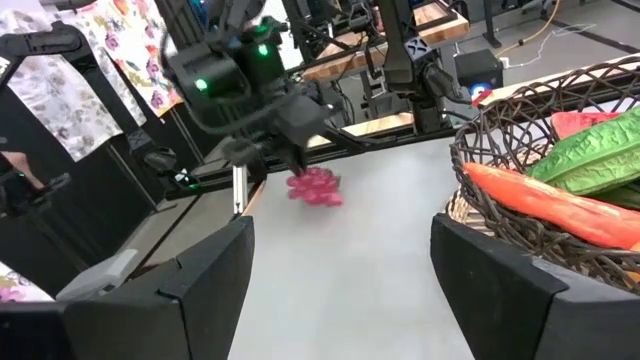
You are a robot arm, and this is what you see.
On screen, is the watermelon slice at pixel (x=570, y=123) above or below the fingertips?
above
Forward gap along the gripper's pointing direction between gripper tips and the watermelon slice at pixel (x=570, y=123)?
244 mm
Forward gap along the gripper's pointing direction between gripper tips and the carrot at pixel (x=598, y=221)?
116 mm
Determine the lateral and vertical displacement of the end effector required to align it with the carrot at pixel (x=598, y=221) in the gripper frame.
197 mm right and 59 mm down
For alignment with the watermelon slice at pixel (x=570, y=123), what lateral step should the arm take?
257 mm right
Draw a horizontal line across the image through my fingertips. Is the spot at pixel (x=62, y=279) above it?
no
